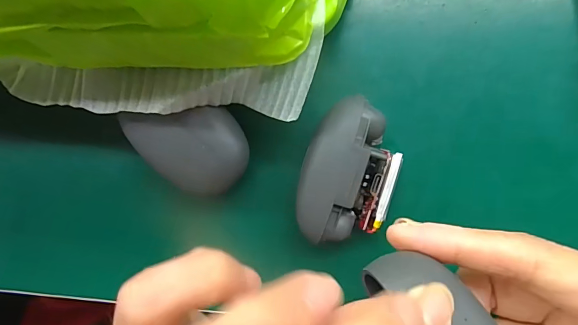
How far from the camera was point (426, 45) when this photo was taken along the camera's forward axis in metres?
0.173

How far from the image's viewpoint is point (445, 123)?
0.173 m

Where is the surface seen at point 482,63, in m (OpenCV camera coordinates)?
(0.088, -0.045, 0.169)

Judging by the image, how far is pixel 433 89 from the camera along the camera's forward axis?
0.568 feet

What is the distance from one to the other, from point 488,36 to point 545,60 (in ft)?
0.086

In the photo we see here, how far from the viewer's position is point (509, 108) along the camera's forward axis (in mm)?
168

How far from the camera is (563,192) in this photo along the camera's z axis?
16.7 cm

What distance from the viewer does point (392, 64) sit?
0.175 metres

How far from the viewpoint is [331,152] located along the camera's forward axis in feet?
0.518

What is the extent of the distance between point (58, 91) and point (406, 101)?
158mm

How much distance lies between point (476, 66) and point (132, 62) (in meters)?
0.153

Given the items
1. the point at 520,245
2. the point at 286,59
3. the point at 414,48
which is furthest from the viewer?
the point at 414,48

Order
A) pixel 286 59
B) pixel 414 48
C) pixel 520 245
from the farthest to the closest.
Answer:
pixel 414 48 > pixel 286 59 > pixel 520 245

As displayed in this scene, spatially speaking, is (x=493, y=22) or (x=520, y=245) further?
(x=493, y=22)

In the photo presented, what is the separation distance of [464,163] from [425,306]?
0.085m

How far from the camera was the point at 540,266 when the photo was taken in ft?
0.386

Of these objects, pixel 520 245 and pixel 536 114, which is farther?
pixel 536 114

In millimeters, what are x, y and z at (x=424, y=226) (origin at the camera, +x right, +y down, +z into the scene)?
(48, 22, 134)

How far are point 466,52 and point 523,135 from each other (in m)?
0.045

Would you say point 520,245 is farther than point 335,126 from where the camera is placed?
No

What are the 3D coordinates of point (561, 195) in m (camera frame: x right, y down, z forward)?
(0.122, 0.014, 0.167)

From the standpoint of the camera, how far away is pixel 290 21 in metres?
0.146

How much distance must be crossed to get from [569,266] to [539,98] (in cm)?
8.3
